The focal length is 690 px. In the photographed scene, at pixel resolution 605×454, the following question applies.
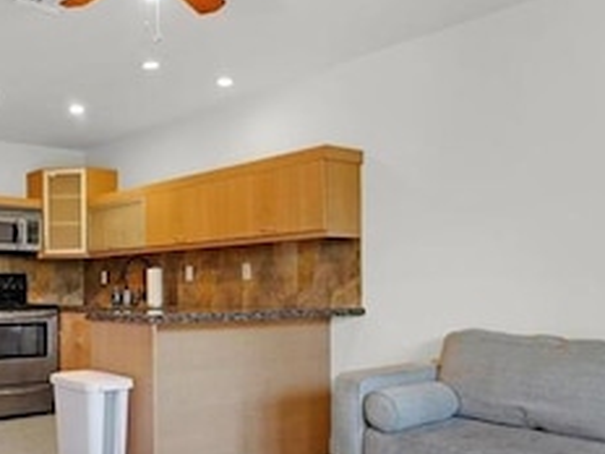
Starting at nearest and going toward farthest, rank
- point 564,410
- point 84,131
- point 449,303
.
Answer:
point 564,410
point 449,303
point 84,131

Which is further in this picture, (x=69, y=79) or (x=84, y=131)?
(x=84, y=131)

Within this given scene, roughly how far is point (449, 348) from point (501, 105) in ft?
4.32

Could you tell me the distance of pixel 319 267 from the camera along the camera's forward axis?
4774mm

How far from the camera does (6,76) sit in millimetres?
4408

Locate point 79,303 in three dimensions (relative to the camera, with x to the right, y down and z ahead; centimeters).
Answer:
(-215, 73, 628)

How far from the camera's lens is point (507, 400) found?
3452 mm

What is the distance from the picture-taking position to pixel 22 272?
20.0 ft

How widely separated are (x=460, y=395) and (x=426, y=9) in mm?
2003

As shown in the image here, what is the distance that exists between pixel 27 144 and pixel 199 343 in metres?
3.79

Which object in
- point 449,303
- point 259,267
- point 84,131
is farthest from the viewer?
point 84,131

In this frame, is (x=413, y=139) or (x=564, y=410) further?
(x=413, y=139)

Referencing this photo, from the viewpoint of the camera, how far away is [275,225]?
4552 millimetres

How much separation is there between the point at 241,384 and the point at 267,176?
1472mm

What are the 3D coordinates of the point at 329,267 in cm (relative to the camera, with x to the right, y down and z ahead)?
(14, 28, 472)

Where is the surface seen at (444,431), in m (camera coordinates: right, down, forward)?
(0.62, 0.95, 3.29)

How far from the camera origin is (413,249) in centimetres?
434

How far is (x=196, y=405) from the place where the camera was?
354 cm

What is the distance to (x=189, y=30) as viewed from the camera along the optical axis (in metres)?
3.94

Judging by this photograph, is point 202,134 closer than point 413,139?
No

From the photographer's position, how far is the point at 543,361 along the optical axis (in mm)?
3447

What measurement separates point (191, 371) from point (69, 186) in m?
3.16

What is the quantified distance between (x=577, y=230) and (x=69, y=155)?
4.77m
